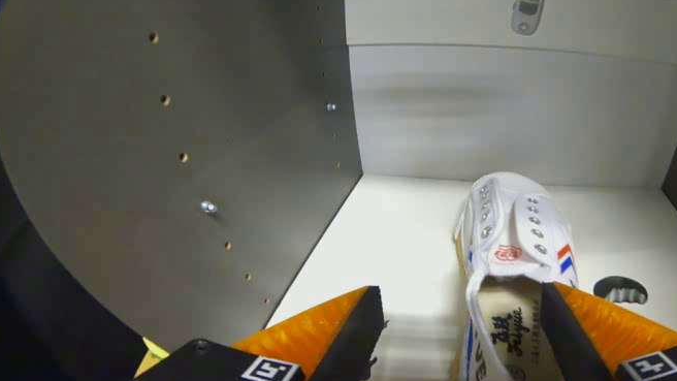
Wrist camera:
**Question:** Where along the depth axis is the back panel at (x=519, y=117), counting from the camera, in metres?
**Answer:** It's 0.272 m away.

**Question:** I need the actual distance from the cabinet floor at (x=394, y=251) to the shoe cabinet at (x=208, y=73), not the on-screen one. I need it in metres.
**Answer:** About 0.204 m apart.

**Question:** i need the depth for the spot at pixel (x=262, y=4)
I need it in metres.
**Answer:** The camera is 0.181 m from the spot at pixel (x=262, y=4).

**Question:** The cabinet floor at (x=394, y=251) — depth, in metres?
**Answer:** Depth: 0.275 m.

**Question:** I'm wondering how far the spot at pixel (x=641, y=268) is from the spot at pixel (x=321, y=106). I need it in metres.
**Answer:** Somewhere around 0.310 m.

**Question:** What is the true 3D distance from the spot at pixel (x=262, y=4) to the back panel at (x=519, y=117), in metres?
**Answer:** The distance is about 0.247 m.

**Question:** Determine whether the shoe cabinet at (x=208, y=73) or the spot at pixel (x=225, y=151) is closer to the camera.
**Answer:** The shoe cabinet at (x=208, y=73) sits closer.

